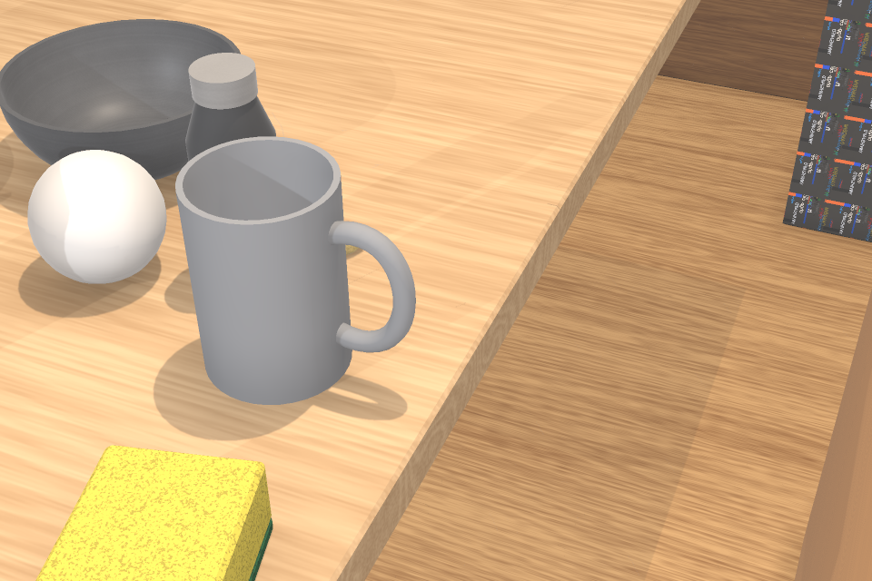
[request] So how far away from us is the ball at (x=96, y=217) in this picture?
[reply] 562mm
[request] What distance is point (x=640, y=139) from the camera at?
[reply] 2415mm
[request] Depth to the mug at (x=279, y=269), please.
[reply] 489mm
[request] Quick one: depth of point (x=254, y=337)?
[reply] 509mm
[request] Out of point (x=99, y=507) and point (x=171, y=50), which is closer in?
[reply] point (x=99, y=507)
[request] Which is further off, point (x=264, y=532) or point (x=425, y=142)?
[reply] point (x=425, y=142)
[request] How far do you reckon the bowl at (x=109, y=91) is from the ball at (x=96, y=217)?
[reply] 193mm
